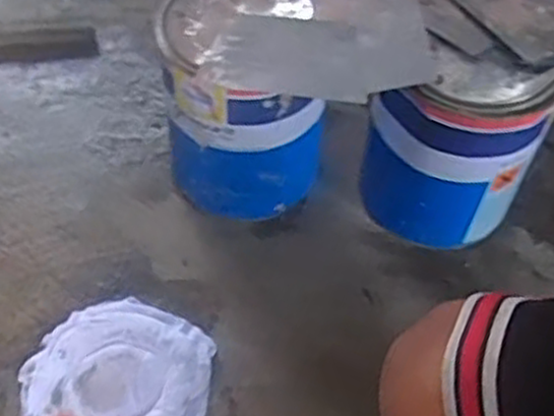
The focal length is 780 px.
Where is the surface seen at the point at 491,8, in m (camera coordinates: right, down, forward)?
(0.191, -0.178, 0.709)

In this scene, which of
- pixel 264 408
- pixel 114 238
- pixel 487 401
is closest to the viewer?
pixel 487 401

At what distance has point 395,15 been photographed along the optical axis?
27.95 inches

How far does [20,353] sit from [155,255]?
0.161 meters

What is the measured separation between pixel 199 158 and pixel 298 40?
15.5cm

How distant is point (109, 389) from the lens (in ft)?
2.268

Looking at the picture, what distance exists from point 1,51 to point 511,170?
1.984 ft

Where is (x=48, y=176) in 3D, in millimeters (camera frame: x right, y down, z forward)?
(-249, -34, 839)

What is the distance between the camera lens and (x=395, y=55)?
27.00 inches

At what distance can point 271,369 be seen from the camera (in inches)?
28.75

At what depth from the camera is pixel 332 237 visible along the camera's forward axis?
32.09 inches

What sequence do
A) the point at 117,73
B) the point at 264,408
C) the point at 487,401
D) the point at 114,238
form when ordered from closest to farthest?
the point at 487,401 < the point at 264,408 < the point at 114,238 < the point at 117,73

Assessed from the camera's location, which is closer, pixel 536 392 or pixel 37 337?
pixel 536 392

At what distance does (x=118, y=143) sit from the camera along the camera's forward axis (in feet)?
2.865

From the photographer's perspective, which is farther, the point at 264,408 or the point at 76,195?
the point at 76,195

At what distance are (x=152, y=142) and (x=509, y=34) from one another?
0.396 m

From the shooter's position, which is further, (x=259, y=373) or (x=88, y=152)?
(x=88, y=152)

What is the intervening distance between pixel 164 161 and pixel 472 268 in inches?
13.62

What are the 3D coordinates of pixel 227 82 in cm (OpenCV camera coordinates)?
(-4.2, -10.6, 66.0)

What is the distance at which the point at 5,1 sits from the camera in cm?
98.5

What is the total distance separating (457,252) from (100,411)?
38.9 centimetres

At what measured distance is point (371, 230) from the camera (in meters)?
0.822

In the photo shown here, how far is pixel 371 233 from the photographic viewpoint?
82.0 cm
